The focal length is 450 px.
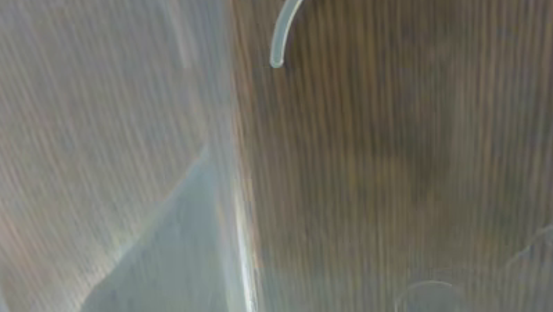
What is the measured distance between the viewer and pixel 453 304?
137 millimetres

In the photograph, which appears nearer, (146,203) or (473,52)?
(473,52)

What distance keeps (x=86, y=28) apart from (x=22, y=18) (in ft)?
0.06

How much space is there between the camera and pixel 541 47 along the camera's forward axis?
0.11m

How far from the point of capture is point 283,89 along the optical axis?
4.60 inches

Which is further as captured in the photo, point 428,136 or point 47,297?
point 47,297

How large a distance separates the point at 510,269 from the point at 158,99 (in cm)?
11.1

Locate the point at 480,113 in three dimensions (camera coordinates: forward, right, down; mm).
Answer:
(115, 50, -10)

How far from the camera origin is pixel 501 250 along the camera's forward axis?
0.13 meters

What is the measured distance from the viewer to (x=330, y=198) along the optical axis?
127 millimetres

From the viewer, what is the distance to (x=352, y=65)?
0.371 ft

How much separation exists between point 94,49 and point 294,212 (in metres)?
0.07

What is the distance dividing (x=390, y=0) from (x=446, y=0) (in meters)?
0.01

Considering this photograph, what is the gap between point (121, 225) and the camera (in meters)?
0.14

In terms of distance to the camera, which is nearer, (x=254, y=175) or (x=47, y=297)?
(x=254, y=175)

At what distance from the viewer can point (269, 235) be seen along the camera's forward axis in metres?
0.13

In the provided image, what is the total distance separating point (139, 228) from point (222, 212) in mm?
28

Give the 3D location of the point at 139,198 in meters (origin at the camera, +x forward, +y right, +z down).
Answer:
(0.133, -0.041, 0.013)

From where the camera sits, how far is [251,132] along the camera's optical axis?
12.2 cm

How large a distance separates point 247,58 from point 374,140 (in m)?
0.04

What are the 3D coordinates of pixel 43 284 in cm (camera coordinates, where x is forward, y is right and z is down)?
(15.0, -8.1, 4.5)
